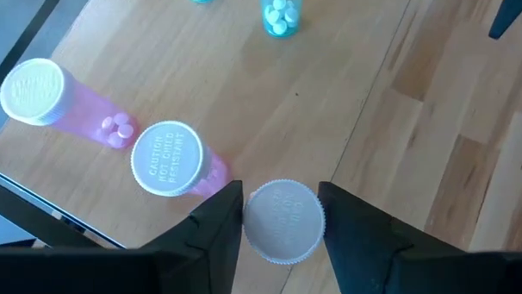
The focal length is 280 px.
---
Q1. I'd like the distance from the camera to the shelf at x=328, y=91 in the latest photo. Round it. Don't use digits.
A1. Sixteen centimetres

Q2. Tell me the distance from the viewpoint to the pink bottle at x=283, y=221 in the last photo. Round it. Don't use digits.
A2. Nine centimetres

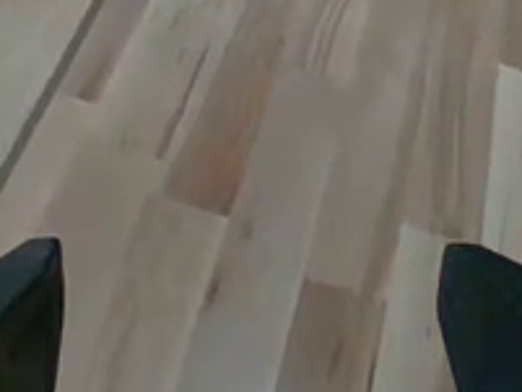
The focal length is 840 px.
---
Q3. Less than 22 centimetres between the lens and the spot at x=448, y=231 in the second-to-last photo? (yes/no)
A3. No

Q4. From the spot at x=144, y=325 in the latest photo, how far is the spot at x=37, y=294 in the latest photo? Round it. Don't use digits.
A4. Thirty-two centimetres

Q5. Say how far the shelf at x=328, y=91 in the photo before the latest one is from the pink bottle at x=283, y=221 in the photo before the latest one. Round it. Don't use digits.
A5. Ten centimetres

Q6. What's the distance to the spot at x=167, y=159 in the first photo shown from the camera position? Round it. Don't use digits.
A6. Ten centimetres

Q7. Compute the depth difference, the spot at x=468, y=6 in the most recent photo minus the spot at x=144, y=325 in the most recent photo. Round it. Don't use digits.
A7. Seventeen centimetres

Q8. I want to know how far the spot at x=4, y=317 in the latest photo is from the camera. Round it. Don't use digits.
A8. Eight centimetres

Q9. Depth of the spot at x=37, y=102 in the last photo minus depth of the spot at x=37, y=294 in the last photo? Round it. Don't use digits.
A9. Nineteen centimetres

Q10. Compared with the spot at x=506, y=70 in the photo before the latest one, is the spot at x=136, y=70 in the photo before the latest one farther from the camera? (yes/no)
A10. No

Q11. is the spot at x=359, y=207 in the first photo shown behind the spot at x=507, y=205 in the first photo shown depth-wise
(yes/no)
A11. No

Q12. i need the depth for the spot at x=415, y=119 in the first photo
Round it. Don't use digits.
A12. Thirty centimetres

